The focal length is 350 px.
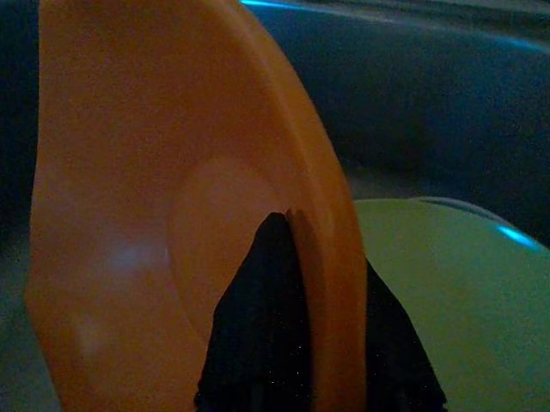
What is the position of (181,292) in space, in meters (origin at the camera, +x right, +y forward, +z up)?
(-0.044, 0.160, -0.043)

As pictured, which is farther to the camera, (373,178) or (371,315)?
(373,178)

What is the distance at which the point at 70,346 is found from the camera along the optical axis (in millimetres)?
180

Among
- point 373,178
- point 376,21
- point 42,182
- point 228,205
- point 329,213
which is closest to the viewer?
point 329,213

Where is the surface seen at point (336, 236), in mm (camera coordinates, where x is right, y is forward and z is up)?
(11, 63, -7)

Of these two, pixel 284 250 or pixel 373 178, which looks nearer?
pixel 284 250

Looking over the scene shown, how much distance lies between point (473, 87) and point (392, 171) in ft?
0.337

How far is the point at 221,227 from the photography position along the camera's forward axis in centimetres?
12.5

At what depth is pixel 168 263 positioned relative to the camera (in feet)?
0.541

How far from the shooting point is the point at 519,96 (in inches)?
10.61

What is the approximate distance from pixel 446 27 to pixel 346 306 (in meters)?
0.289

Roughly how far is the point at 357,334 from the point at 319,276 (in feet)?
0.040

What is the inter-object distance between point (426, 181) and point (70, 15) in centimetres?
31.0

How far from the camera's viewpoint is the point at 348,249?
0.209 feet

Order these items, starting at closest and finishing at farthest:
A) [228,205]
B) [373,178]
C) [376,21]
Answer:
[228,205]
[376,21]
[373,178]

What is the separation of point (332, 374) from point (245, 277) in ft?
0.080

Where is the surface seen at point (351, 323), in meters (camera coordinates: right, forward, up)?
(0.014, 0.062, -0.022)

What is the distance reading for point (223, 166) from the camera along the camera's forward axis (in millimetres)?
119

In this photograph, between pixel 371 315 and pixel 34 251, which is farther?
pixel 34 251

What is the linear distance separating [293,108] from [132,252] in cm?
14.1

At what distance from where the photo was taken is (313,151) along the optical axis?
6.5 cm

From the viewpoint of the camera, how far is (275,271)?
6.8 cm

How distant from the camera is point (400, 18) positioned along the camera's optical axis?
0.277m
